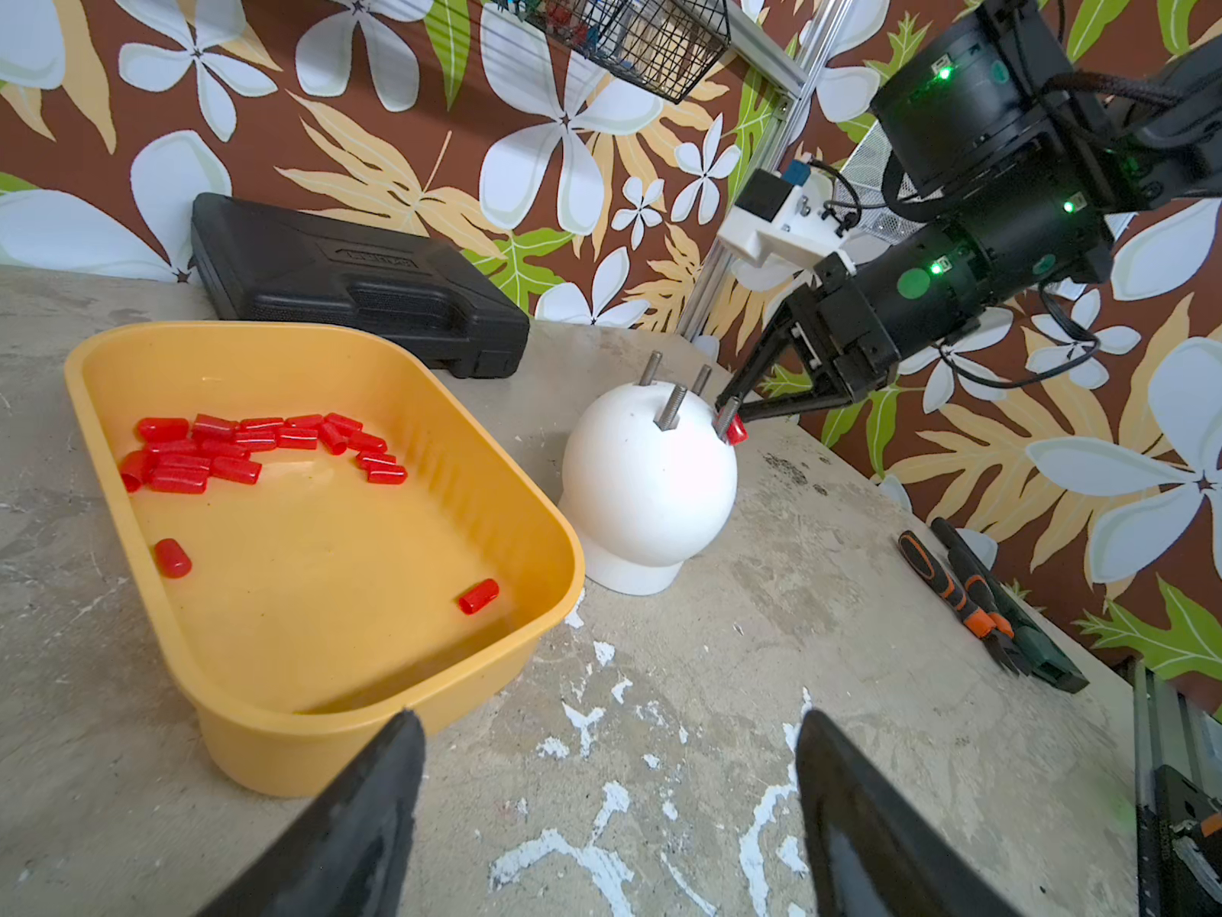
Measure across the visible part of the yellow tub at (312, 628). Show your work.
Physical span ≈ 16.7 cm
Edges: (141, 596), (482, 428)
Span in the image = √((482 − 141)² + (596 − 428)²) = 380 px
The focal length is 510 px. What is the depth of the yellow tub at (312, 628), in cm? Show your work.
Depth = focal length × physical span ÷ span in the image = 510 × 16.7 ÷ 380 = 22.4 cm
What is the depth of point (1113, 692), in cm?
50.8
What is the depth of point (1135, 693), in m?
0.527
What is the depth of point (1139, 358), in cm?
55.5
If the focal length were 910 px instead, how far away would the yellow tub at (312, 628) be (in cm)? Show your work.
Depth = focal length × physical span ÷ span in the image = 910 × 16.7 ÷ 380 = 40.0 cm
